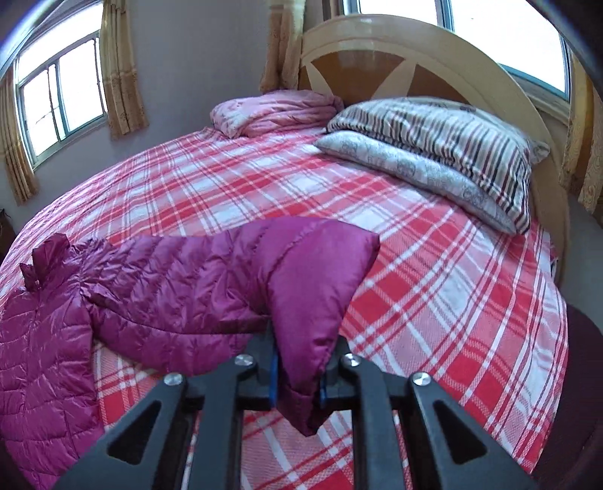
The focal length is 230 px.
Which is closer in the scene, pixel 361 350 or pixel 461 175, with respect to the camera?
pixel 361 350

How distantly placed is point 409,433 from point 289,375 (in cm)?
5.0

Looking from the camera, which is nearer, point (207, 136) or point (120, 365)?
point (120, 365)

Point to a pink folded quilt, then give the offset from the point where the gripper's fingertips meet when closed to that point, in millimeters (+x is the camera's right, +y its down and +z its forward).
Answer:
(275,111), offset (-73, -570, 593)

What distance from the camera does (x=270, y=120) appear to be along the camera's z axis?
2.341ft

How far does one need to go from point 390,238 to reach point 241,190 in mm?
284

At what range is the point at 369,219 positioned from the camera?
1.014 feet

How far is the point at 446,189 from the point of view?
0.328 m

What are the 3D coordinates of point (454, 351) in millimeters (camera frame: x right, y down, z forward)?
(145, 86, 160)

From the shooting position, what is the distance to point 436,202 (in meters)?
0.333

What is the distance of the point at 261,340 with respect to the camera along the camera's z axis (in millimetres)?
93

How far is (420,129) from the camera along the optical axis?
373 millimetres

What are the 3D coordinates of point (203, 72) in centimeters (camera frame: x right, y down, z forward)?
(-77.1, -155.0, 135.9)

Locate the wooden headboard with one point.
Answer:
[407, 57]

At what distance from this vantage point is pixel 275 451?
0.395ft

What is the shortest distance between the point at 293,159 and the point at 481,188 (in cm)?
40.9

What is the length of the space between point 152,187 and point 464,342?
693 mm

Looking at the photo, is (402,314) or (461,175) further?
(461,175)

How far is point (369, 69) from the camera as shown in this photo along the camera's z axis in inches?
25.66
